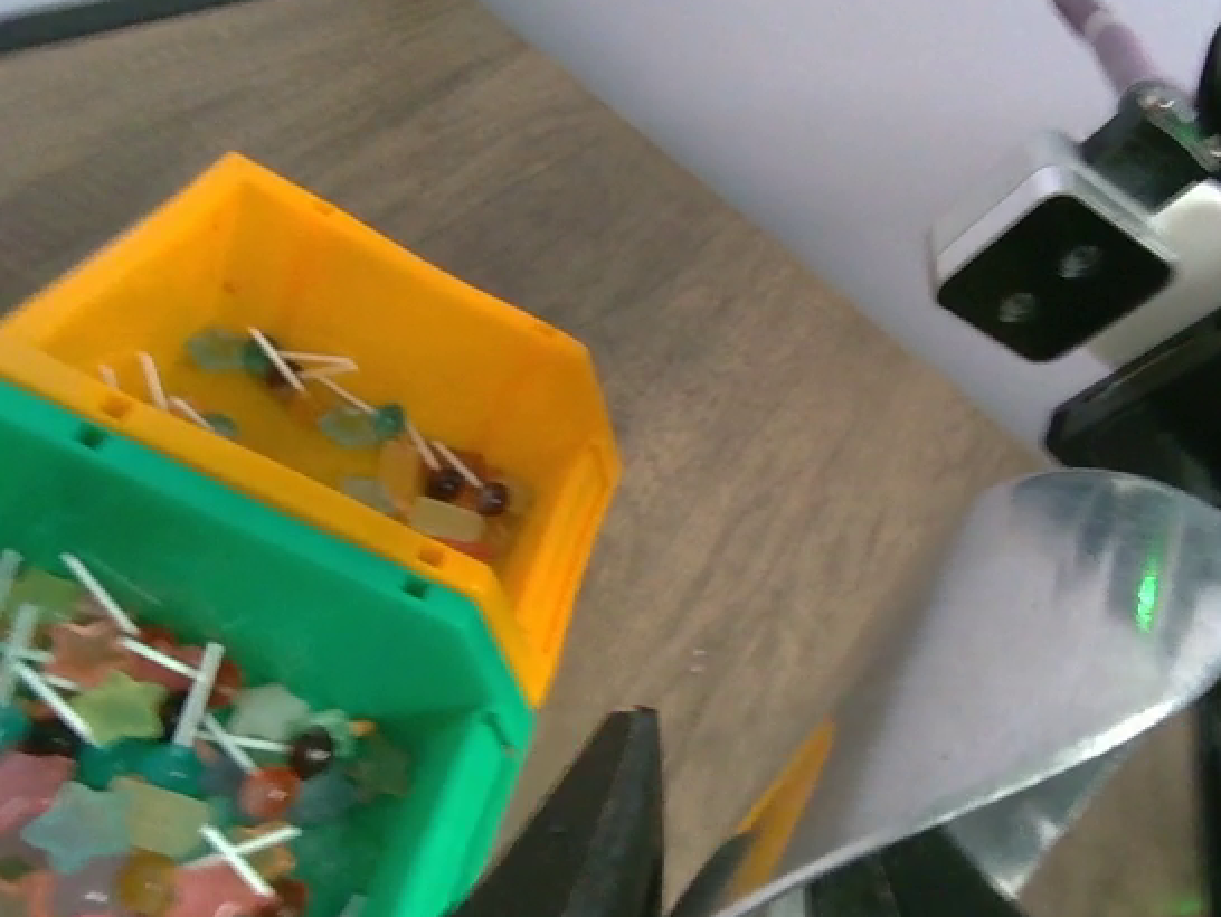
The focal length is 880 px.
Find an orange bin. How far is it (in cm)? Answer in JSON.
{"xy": [247, 251], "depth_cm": 31.7}
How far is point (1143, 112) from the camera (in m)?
0.178
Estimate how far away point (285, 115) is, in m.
0.439
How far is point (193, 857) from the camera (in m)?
0.232
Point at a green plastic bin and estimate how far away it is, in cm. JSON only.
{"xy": [365, 638], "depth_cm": 25.2}
